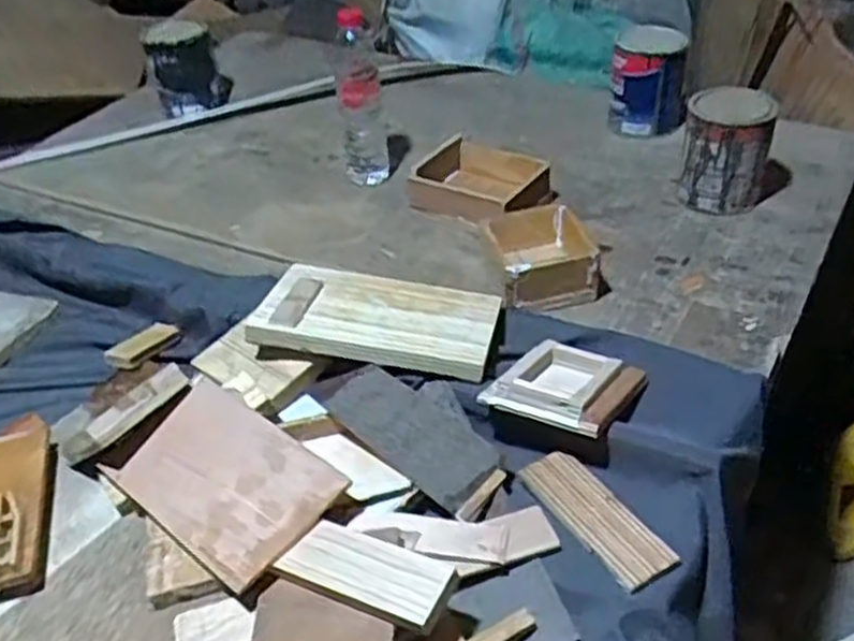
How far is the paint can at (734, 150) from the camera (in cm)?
106.1
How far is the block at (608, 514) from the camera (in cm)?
69.8
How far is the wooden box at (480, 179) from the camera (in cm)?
109.0
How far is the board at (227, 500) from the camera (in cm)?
68.6
